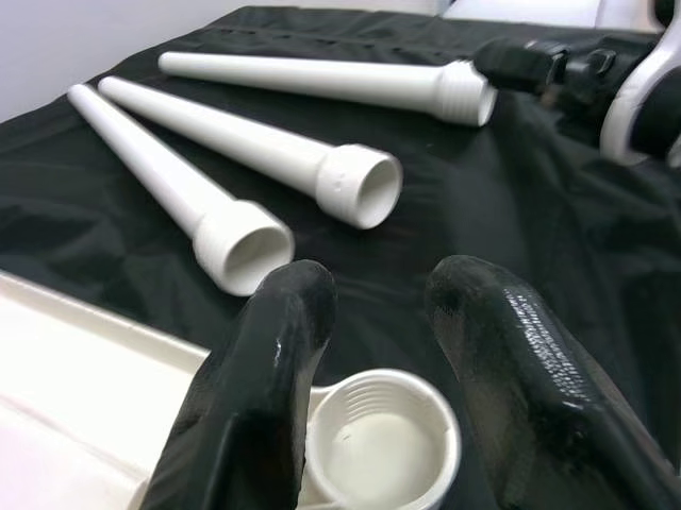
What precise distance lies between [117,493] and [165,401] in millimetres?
38

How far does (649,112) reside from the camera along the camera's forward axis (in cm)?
22.1

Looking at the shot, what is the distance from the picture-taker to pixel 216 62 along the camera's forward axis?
0.443m

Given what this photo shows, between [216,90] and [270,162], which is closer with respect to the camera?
[270,162]

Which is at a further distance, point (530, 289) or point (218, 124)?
point (218, 124)

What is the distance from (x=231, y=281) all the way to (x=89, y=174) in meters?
0.192

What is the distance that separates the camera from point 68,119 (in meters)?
0.416

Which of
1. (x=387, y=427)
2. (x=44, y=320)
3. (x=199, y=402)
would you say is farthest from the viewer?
(x=44, y=320)

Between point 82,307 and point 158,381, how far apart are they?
0.210 feet

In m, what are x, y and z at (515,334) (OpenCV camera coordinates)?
(0.025, 0.012, 0.064)

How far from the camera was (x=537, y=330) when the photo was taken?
63 millimetres

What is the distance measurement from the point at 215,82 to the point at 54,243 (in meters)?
0.263

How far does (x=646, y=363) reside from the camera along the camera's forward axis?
183 millimetres

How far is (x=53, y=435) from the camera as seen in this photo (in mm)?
181

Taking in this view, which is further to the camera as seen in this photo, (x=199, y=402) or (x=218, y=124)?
(x=218, y=124)

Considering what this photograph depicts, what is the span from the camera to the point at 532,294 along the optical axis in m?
0.071

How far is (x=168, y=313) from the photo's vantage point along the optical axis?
229 millimetres

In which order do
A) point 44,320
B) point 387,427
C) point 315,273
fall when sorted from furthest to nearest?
point 44,320
point 387,427
point 315,273

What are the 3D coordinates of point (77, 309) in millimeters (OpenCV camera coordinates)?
(-140, 29, 223)

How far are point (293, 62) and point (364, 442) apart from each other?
0.353m

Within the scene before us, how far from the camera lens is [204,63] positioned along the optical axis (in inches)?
17.76

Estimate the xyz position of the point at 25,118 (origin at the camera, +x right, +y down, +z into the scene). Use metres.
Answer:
(-0.319, -0.135, 0.426)

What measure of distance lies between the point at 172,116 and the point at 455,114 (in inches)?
9.43
